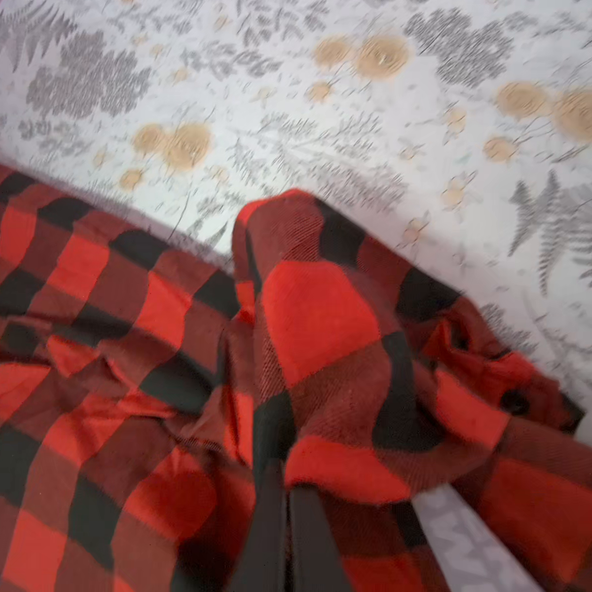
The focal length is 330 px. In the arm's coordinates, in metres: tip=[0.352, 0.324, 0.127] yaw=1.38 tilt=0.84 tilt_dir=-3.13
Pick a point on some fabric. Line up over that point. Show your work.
Fabric: at (128, 359)
Spot straight below the gripper: (327, 446)
Error right in the image ≈ -0.121 m
Error up in the image ≈ 0.048 m
Image right, in the arm's axes = (cos(yaw), sin(yaw)) = (cos(1.38), sin(1.38)) = (0.190, 0.982)
Image up, in the arm's axes = (-sin(yaw), cos(yaw)) = (-0.982, 0.190)
Move = error right * image right + error up * image up = -0.121 * (0.190, 0.982) + 0.048 * (-0.982, 0.190) = (-0.070, -0.110) m
New position = tip + move = (0.352, 0.324) + (-0.070, -0.110) = (0.282, 0.214) m
Length of the move = sqrt((-0.070)^2 + (-0.110)^2) = 0.130 m
Already lined up (within 0.02 m)? 0.130 >= 0.02, so no
